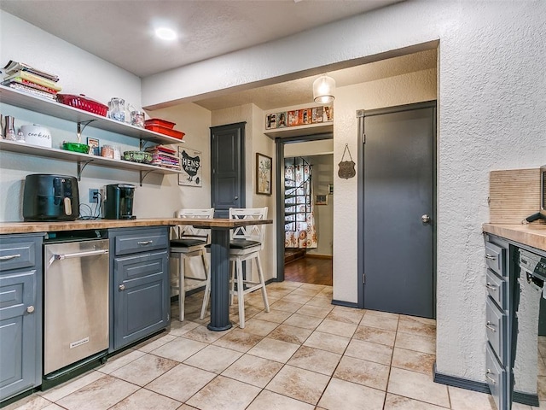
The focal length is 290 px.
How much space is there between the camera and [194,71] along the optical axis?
263 centimetres

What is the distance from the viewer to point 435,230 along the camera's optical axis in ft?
8.99

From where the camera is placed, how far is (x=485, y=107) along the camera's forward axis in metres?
1.63

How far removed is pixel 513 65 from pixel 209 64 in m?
2.18

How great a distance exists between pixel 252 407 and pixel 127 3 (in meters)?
2.54

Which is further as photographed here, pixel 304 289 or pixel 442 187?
pixel 304 289

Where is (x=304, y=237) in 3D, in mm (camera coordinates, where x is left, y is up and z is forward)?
(-681, -718, 6238)

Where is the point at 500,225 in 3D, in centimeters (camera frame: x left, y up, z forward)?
(-113, -10, 142)

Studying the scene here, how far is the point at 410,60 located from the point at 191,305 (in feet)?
10.7

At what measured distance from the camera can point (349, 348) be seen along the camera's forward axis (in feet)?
7.07

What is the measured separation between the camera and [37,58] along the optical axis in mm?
2146

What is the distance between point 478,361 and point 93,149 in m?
3.16

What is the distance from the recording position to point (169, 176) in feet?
10.9

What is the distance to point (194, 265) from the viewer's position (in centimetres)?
357

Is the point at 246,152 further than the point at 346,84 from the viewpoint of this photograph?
Yes

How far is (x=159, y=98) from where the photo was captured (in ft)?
9.34

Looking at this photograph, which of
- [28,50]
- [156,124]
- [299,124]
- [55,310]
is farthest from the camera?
[299,124]

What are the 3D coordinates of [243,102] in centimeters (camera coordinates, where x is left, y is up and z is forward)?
(38, 133, 370)

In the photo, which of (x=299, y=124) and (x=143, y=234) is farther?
(x=299, y=124)

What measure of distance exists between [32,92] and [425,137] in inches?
126

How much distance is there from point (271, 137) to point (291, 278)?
85.8 inches

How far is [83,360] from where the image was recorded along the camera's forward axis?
1781 millimetres

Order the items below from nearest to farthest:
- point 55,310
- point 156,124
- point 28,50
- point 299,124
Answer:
point 55,310, point 28,50, point 156,124, point 299,124
